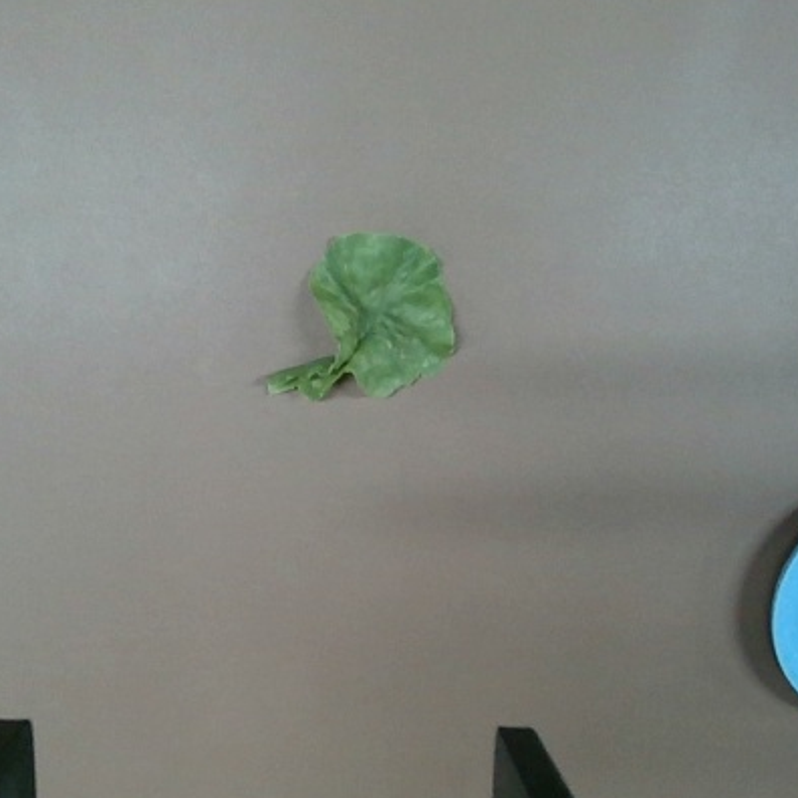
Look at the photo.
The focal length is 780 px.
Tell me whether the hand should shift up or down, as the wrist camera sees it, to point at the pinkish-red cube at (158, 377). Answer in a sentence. This photo doesn't show any pinkish-red cube.
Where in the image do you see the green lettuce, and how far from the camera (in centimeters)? (373, 321), 54.7 centimeters
